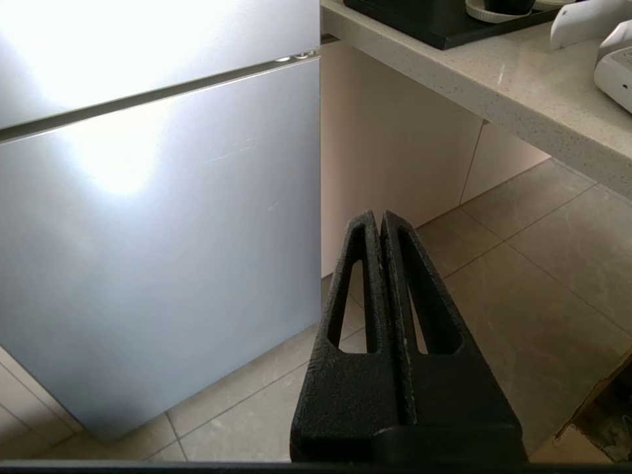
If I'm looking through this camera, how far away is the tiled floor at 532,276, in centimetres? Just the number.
134.4
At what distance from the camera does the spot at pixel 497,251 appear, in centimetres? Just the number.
141.2
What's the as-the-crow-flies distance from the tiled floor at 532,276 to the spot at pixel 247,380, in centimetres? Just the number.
93.9
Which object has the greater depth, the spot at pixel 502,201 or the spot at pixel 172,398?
spot at pixel 502,201
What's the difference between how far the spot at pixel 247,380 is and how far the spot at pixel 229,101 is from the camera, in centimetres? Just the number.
47.9
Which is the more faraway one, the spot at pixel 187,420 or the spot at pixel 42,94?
spot at pixel 187,420
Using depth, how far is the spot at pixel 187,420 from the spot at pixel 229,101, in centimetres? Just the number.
79.4
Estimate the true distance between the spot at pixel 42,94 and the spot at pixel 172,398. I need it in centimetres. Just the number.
75.5
